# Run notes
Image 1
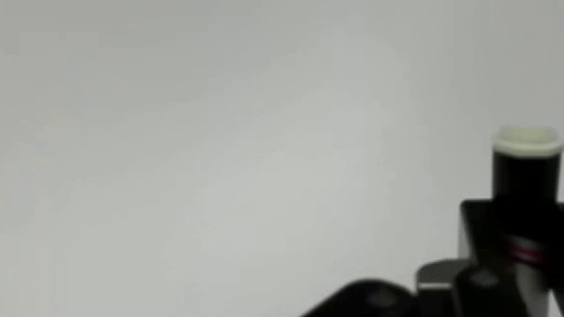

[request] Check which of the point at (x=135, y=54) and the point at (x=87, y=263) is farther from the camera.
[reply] The point at (x=135, y=54), I'd say.
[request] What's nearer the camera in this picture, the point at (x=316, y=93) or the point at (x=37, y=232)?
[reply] The point at (x=37, y=232), by the look of it.
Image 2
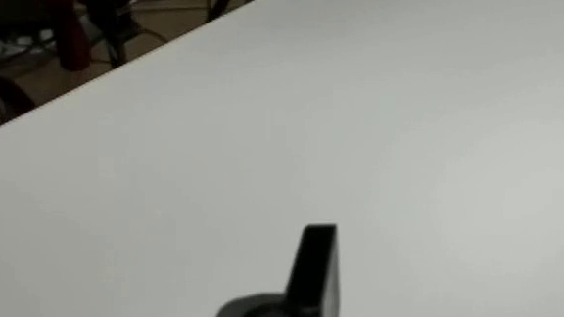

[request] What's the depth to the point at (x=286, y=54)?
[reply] Maybe 508 mm.
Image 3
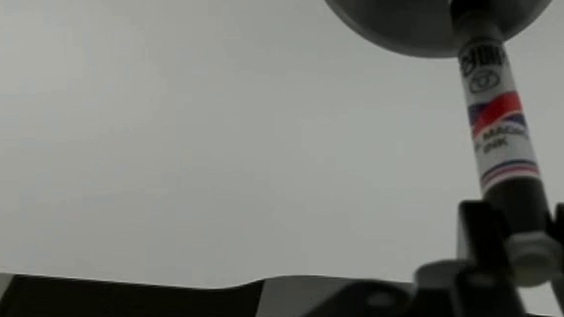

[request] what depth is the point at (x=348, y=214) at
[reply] 514 mm.
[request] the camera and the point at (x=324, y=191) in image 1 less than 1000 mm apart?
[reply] Yes.
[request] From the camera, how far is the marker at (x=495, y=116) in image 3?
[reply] The camera is 187 mm from the marker at (x=495, y=116) in image 3.
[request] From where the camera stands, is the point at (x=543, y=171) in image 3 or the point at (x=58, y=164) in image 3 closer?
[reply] The point at (x=543, y=171) in image 3 is nearer.
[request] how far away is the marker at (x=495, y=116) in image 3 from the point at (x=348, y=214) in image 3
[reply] 331 mm
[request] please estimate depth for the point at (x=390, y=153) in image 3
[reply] Looks like 463 mm.
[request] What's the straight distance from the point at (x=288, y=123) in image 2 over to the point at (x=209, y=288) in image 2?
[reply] Around 126 mm.
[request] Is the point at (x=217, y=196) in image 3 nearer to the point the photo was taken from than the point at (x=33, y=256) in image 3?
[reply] Yes.
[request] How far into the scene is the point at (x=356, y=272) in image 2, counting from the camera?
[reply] Roughly 403 mm from the viewpoint.
